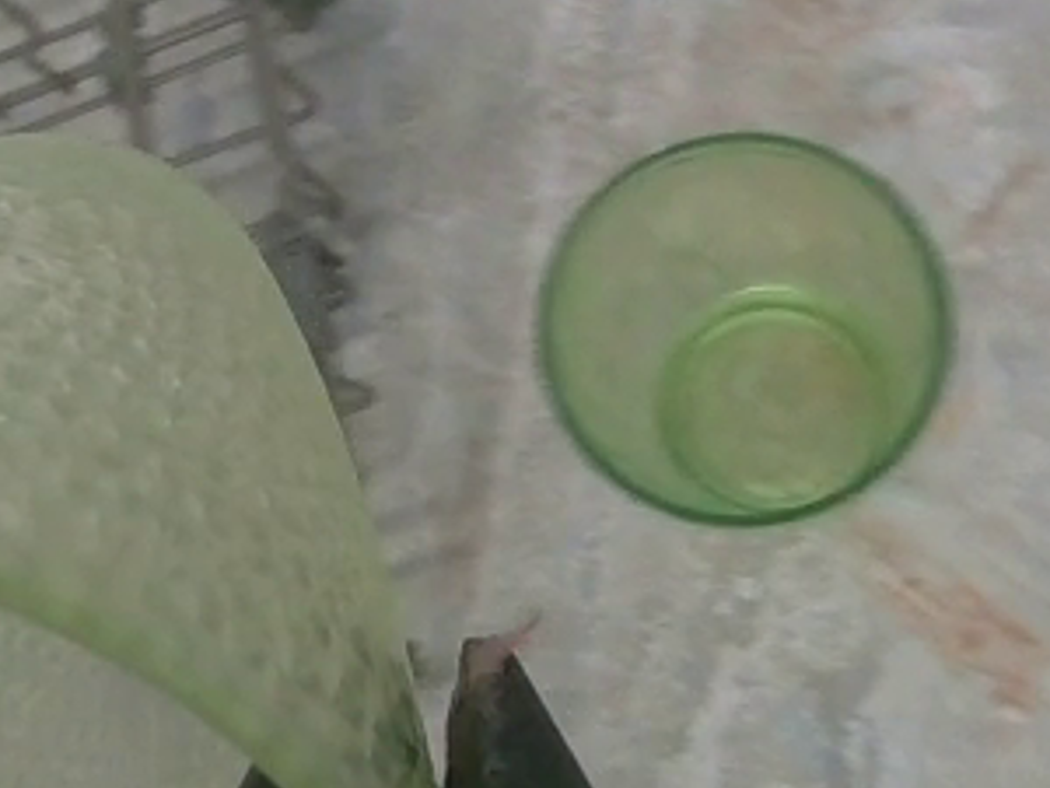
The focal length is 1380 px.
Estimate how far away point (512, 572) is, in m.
0.370
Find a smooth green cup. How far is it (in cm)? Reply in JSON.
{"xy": [747, 316], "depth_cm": 36.8}
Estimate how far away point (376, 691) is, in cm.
8.0
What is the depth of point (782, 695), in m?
0.338
